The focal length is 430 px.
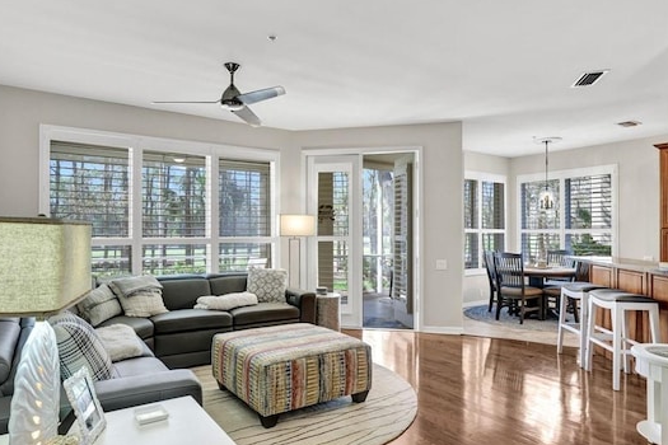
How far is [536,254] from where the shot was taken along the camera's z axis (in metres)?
8.49

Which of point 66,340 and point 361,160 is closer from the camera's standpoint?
point 66,340

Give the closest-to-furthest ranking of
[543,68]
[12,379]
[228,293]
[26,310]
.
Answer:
[26,310] → [12,379] → [543,68] → [228,293]

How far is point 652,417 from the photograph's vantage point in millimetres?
2906

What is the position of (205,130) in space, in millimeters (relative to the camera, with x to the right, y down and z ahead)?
(-1657, -1181, 5485)

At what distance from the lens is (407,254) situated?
6.65m

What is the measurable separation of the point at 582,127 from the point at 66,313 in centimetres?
668

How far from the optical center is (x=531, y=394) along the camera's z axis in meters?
3.61

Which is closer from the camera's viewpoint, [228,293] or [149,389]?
[149,389]

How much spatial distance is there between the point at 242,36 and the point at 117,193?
8.81ft

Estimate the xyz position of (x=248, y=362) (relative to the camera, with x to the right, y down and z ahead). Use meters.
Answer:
(-0.60, 0.98, 2.94)

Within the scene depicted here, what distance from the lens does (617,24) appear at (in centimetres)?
315

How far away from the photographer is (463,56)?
3678 mm

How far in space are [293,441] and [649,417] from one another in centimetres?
235

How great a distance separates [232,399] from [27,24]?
3.12 meters

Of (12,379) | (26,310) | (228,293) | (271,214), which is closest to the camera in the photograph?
(26,310)

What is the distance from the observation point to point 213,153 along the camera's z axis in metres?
5.54

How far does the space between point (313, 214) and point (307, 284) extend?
101cm

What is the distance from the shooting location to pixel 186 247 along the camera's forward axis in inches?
210

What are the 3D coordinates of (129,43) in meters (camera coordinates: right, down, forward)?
(-1.58, -1.37, 3.27)

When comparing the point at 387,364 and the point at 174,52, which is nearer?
the point at 174,52

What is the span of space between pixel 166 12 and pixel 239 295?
2.92m

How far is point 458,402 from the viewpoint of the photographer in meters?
3.42
